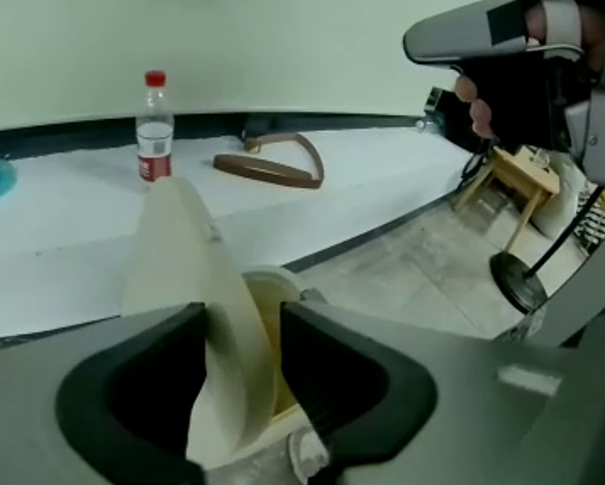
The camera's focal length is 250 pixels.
depth from camera for the point at [19, 95]
Use mm. Answer: 213 mm
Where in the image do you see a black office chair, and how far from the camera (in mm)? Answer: not in the image
Give the pixel coordinates of a white ledge. Answer: [65, 246]
Which is the far one, the point at [60, 255] or the point at [305, 16]? Answer: the point at [305, 16]
